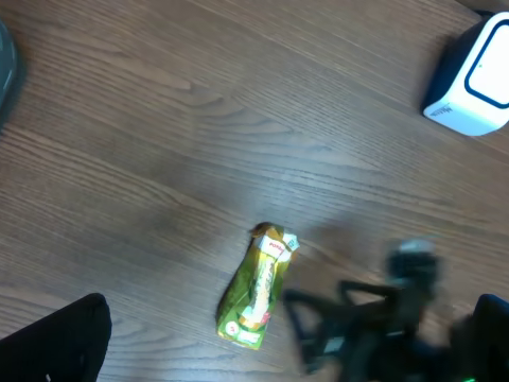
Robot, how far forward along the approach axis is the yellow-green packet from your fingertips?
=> About 0.220 meters
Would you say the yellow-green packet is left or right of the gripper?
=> Left
